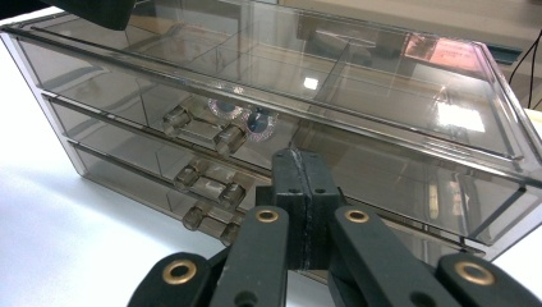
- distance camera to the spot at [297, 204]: 8 centimetres
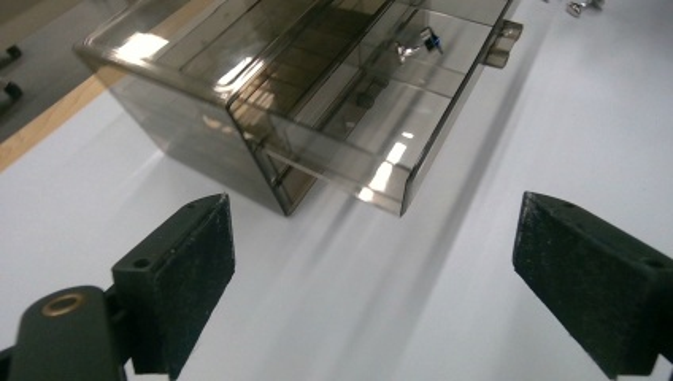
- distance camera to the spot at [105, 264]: 24 centimetres
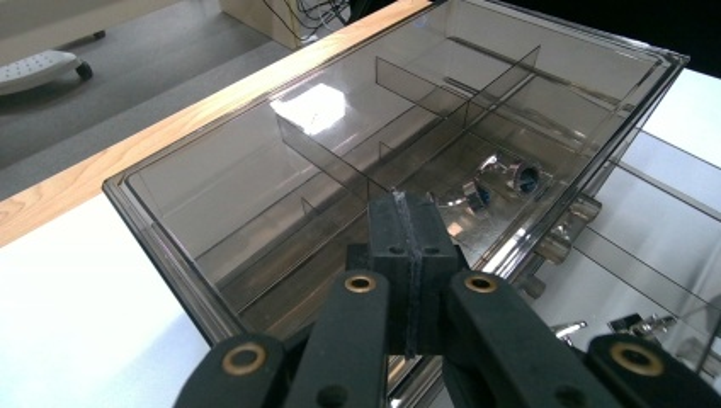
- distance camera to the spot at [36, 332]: 20 centimetres
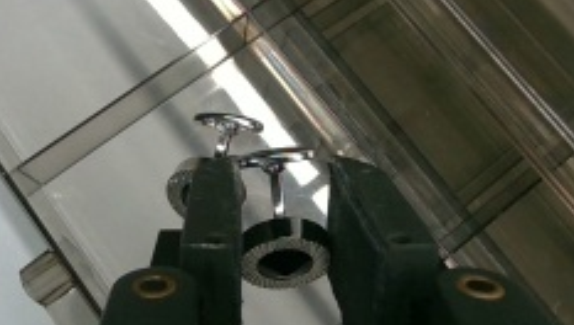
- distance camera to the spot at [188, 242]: 8 centimetres
